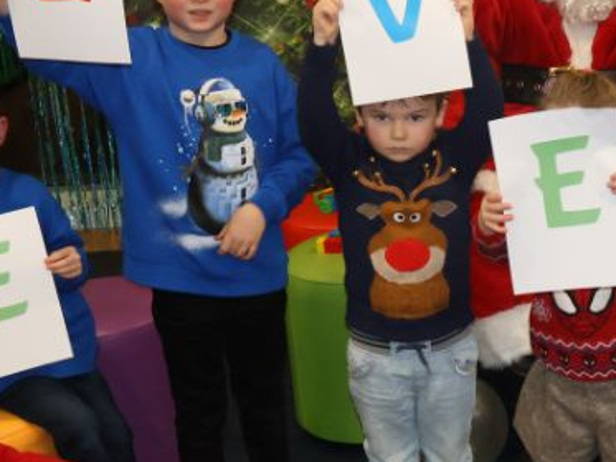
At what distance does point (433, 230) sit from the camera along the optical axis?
266cm

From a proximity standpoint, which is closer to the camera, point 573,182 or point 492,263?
point 573,182

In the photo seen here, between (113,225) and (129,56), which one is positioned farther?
(113,225)

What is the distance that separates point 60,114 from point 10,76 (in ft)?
1.00

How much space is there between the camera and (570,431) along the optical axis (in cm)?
265

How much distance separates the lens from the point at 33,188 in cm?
290

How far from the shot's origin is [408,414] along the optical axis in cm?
279

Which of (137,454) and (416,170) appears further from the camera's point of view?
(137,454)

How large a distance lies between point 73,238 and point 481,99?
0.91m

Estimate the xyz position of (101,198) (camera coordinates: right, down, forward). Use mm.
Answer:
(-754, -120, 5188)

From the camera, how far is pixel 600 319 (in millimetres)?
2579

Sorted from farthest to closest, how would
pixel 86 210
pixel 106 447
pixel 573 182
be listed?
pixel 86 210
pixel 106 447
pixel 573 182

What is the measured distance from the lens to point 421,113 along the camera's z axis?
262cm

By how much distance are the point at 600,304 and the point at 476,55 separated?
53 cm

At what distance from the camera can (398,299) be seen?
2673 mm

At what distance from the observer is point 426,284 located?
8.75 ft

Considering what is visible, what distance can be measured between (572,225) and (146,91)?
91cm

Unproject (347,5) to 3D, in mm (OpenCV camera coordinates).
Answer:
(69, -393, 2415)

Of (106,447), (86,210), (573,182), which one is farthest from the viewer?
(86,210)

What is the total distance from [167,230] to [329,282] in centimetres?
68

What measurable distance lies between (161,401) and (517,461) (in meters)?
0.87

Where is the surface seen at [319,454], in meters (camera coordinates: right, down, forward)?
(0.03, 0.57, 3.61)

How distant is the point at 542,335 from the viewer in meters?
2.64
